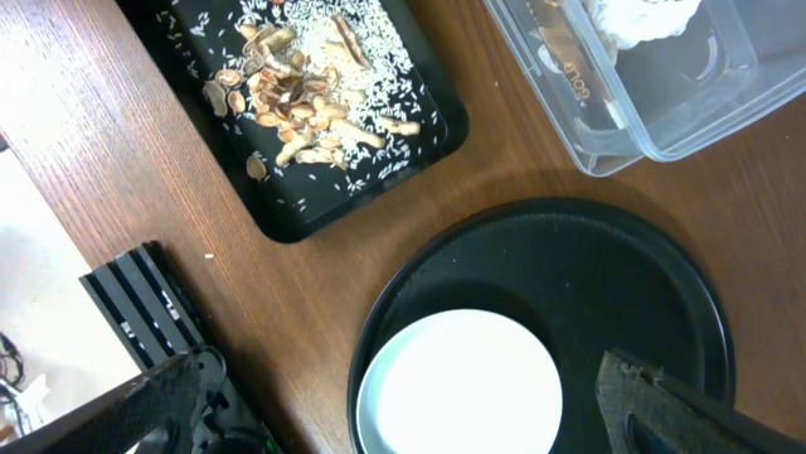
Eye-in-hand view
1. How far does the TCP still need to travel forward to reach the level of the flat black tray at 428,139?
a: 81.4 cm
b: 28.5 cm
c: 16.8 cm
d: 48.1 cm
b
2. The flat black tray at 428,139 is to the right of the end effector, true?
a: Yes
b: No
a
